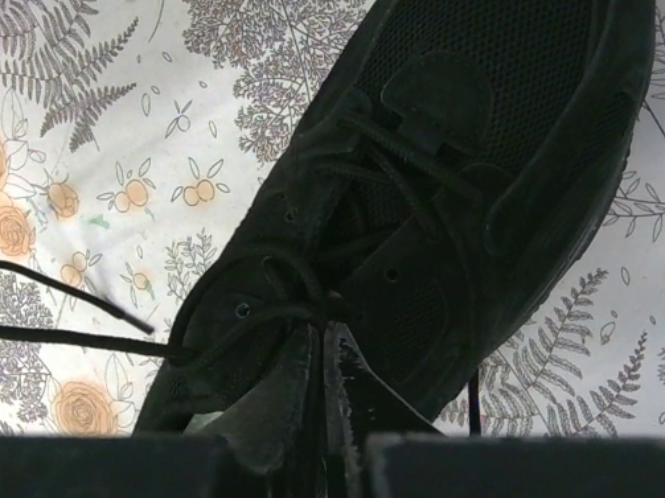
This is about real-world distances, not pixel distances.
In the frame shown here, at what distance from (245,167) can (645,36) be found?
158 mm

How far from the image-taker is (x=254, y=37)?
0.793 ft

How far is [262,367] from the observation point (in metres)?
0.16

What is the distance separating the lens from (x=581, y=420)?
228 mm

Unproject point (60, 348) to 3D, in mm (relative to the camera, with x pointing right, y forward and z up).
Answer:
(-146, 302, -53)

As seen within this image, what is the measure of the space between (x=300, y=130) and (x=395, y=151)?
0.124ft

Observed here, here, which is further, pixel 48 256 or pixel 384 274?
pixel 48 256

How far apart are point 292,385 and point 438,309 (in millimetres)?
75

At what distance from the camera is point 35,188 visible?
288 millimetres

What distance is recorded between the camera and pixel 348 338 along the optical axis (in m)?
0.13

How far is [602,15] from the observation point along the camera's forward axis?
0.15 metres

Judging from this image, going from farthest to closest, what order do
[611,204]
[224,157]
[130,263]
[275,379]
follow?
[130,263] → [224,157] → [611,204] → [275,379]

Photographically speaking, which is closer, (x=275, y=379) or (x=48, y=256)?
(x=275, y=379)

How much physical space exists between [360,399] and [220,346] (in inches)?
3.06

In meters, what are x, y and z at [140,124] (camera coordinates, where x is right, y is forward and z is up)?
(-0.089, 0.264, 0.057)

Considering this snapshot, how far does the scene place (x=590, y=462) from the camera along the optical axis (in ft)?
0.11

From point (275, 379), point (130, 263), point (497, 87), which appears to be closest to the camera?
point (275, 379)

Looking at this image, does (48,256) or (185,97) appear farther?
(48,256)

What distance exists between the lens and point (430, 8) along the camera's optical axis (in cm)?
15.6

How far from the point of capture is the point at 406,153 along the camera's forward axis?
0.504 feet

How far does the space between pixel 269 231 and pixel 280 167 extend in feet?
0.07

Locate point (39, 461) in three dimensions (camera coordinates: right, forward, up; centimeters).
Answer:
(-1.7, 3.3, -1.2)

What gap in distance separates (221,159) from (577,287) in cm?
15.8
